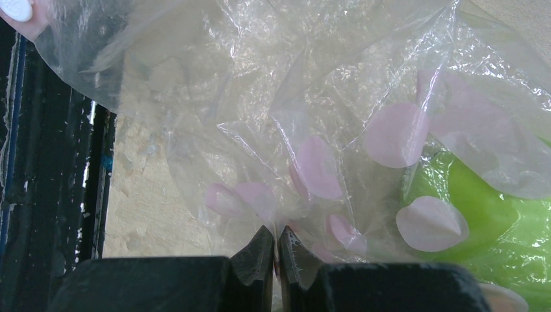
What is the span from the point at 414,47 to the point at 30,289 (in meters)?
0.312

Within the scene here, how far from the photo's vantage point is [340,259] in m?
0.151

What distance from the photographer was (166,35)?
0.613 feet

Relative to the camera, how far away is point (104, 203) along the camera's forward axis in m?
0.202

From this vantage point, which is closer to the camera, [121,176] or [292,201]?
[292,201]

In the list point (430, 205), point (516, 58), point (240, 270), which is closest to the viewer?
point (240, 270)

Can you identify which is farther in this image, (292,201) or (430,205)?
(292,201)

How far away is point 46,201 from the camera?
203 millimetres

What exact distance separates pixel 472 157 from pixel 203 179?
0.148 metres

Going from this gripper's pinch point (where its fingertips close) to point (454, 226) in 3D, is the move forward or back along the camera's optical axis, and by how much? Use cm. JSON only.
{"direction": "back", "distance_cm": 3.7}

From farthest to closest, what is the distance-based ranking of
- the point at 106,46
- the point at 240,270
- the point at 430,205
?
the point at 106,46 → the point at 430,205 → the point at 240,270

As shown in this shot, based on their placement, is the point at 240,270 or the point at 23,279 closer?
the point at 240,270

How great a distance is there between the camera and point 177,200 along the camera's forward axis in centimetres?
19.4

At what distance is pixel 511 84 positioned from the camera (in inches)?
5.98

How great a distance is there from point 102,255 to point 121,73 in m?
0.130

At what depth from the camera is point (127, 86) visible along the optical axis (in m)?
0.193

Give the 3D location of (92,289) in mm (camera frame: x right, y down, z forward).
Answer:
(-21, 15, 31)

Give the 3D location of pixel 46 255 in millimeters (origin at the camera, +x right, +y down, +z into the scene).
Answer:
(-172, 70, 204)

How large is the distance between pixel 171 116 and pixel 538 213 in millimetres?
196

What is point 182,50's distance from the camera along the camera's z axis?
187 millimetres

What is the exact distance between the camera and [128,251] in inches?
7.87

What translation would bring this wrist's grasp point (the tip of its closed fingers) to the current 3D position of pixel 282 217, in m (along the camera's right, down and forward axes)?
(0.004, -0.002, 0.020)

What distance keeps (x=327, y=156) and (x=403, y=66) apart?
0.069 m

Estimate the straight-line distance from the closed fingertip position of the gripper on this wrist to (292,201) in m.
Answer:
0.026

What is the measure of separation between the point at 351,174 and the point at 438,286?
0.132 metres

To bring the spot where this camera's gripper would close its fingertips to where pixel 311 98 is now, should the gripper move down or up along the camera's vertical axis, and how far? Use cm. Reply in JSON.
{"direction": "up", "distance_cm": 7.4}

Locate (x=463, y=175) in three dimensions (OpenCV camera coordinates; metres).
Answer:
(0.072, 0.006, 0.111)
